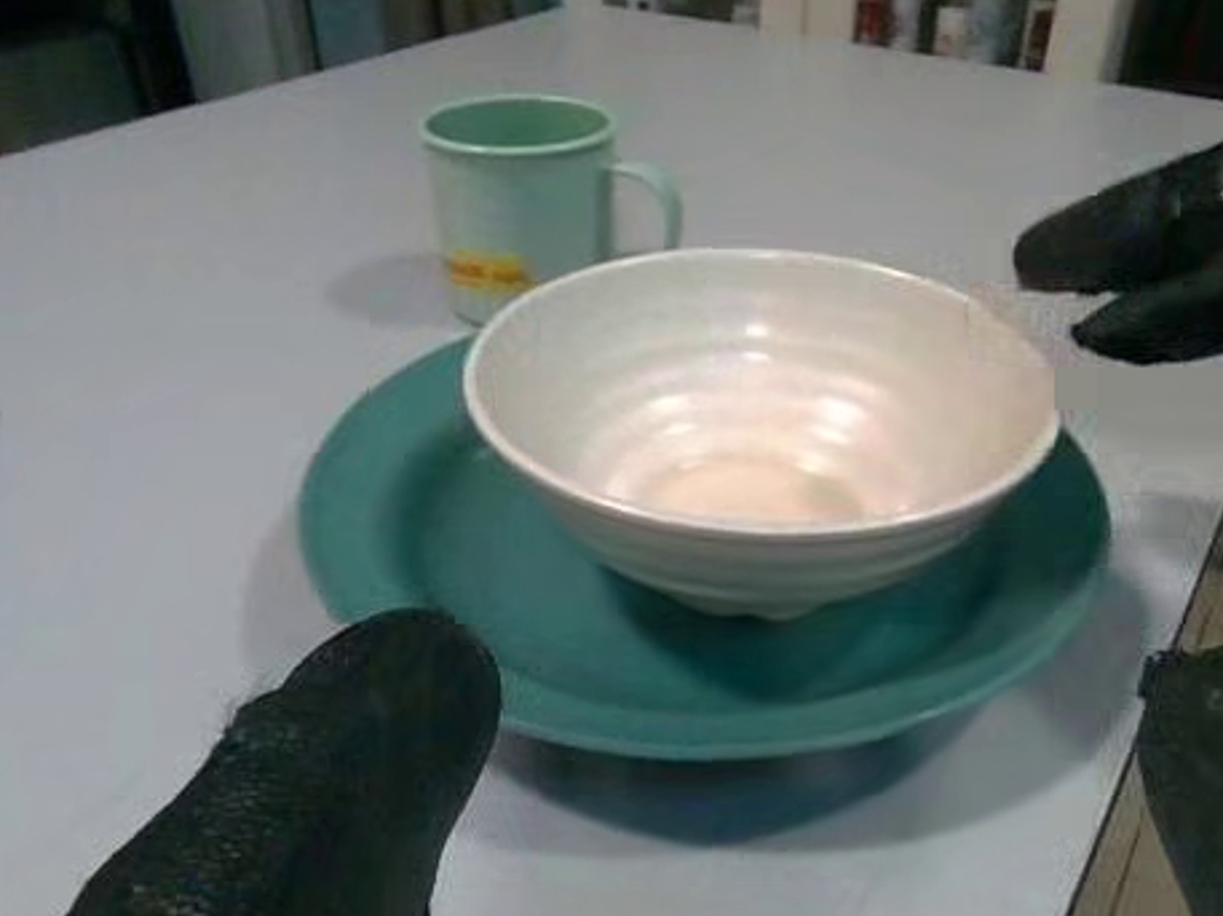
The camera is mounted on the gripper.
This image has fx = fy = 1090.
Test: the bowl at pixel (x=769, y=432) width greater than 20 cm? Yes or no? No
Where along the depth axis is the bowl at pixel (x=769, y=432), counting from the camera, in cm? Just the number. 33.3
